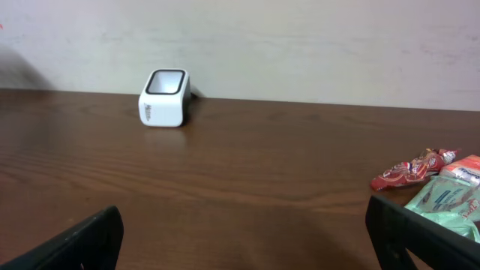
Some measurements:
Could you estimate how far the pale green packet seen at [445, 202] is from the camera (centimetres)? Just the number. 28.1
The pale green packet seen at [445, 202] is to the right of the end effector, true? yes
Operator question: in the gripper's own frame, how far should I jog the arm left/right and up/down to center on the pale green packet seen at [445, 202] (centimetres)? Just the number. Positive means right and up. (24.2, -11.9)
